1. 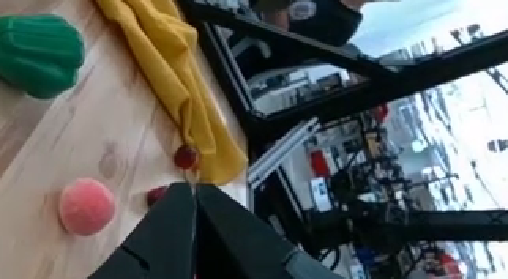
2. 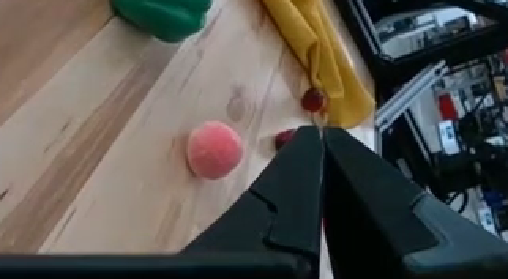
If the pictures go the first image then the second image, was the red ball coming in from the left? yes
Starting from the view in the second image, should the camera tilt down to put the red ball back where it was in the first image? no
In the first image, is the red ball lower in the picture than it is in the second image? yes
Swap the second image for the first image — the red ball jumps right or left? left
